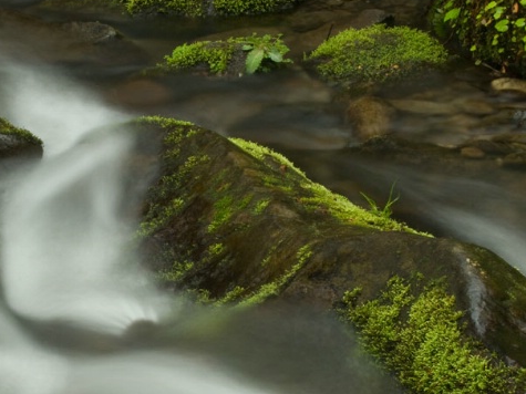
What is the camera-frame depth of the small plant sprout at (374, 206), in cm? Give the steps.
Edges: (360, 194), (398, 194)
Actual size parallel to the image plane: about 29.0 cm
Size in the image = 398 - 360 = 38 px
Focal length: about 900 px
Depth = focal length * actual size / size in the image = 900 * 29.0 / 38 = 686.8 cm
